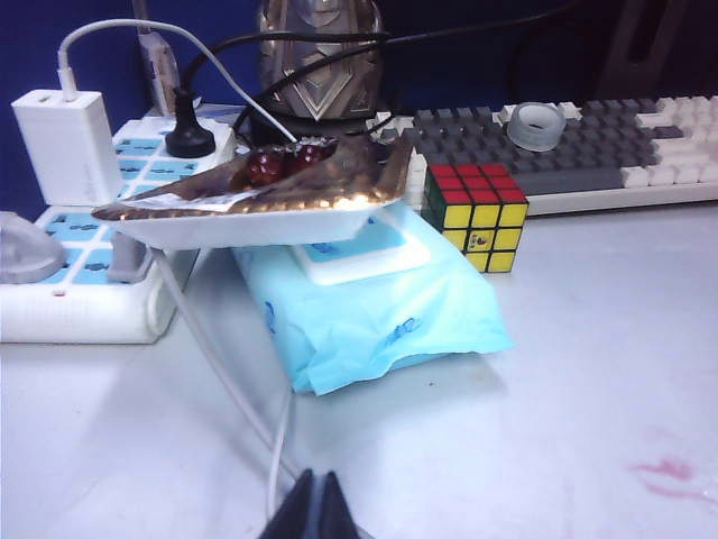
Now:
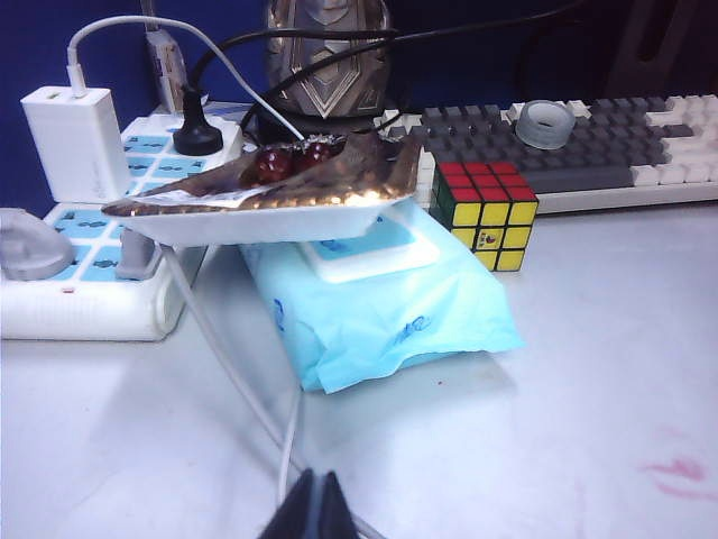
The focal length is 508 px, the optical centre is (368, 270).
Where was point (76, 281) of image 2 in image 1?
[67, 284]
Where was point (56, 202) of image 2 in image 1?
[48, 205]
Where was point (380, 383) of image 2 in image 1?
[371, 384]
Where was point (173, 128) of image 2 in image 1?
[165, 131]
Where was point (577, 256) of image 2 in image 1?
[567, 257]
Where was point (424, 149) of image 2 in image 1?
[416, 152]
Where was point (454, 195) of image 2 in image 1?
[445, 197]
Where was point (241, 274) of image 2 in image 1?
[233, 277]
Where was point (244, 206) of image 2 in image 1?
[233, 209]
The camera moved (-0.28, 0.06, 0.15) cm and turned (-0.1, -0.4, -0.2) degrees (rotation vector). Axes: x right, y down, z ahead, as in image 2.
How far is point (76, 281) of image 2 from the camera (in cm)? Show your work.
In image 1: (67, 284)
Lens distortion: small
Without the rotation = (67, 284) rotated by (0.1, 0.4, 0.2) degrees = (72, 282)
Shift in x = 72 - 76 = -4 px, too small to triangulate
Estimated depth ~ 27.8 cm
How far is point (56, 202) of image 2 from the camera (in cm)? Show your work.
In image 1: (48, 205)
Lens distortion: small
Without the rotation = (48, 205) rotated by (0.1, 0.4, 0.2) degrees = (53, 203)
Shift in x = 53 - 56 = -3 px, too small to triangulate
Estimated depth ~ 36.2 cm
